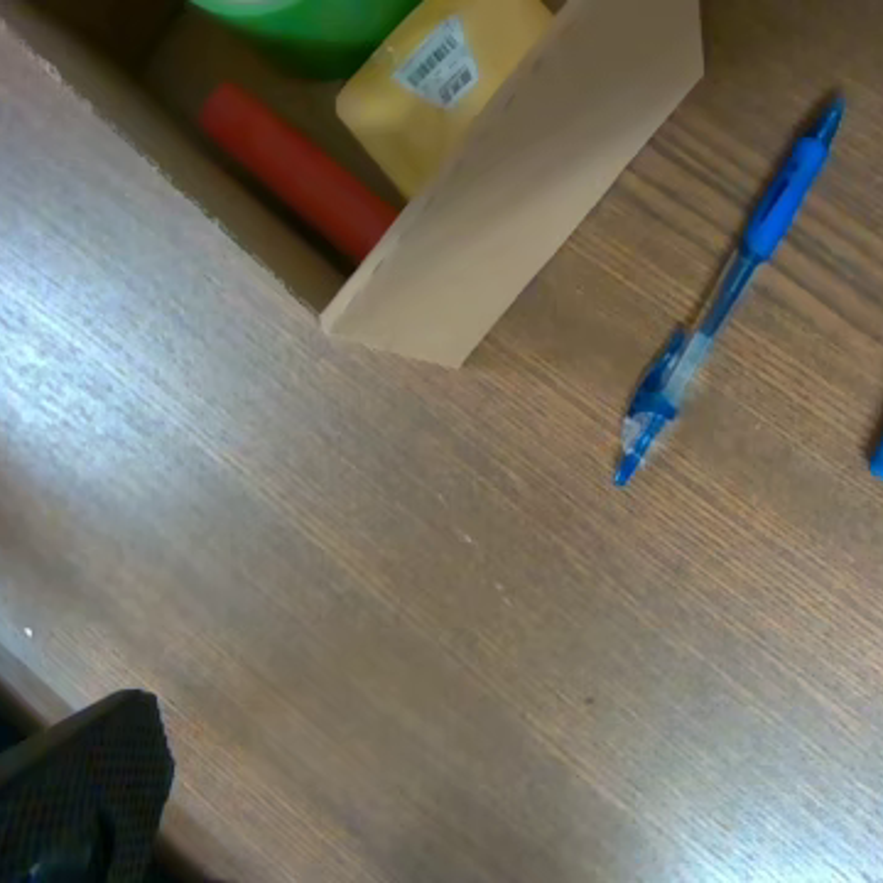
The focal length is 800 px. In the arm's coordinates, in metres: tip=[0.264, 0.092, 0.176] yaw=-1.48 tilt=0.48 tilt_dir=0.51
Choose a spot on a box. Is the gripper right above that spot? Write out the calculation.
Box: pixel (141, 52)
Where the gripper would land: (662, 544)
Error right in the picture ≈ -0.208 m
Error up in the picture ≈ 0.192 m
Picture right, in the arm's axes = (cos(yaw), sin(yaw)) = (cos(-1.48), sin(-1.48)) = (0.091, -0.996)
Picture up, in the arm's axes = (-sin(yaw), cos(yaw)) = (0.996, 0.091)
Move = error right * picture right + error up * picture up = -0.208 * (0.091, -0.996) + 0.192 * (0.996, 0.091) = (0.172, 0.225) m
New position = tip + move = (0.264, 0.092) + (0.172, 0.225) = (0.436, 0.317) m
Distance to move = sqrt(0.172^2 + 0.225^2) = 0.283 m
Lined up (within 0.02 m)? 0.283 >= 0.02, so no
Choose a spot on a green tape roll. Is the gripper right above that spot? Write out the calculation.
Green tape roll: pixel (320, 35)
Where the gripper would land: (662, 544)
Error right in the picture ≈ -0.115 m
Error up in the picture ≈ 0.174 m
Picture right, in the arm's axes = (cos(yaw), sin(yaw)) = (cos(-1.48), sin(-1.48)) = (0.091, -0.996)
Picture up, in the arm's axes = (-sin(yaw), cos(yaw)) = (0.996, 0.091)
Move = error right * picture right + error up * picture up = -0.115 * (0.091, -0.996) + 0.174 * (0.996, 0.091) = (0.163, 0.130) m
New position = tip + move = (0.264, 0.092) + (0.163, 0.130) = (0.427, 0.222) m
Distance to move = sqrt(0.163^2 + 0.130^2) = 0.208 m
Lined up (within 0.02 m)? 0.208 >= 0.02, so no
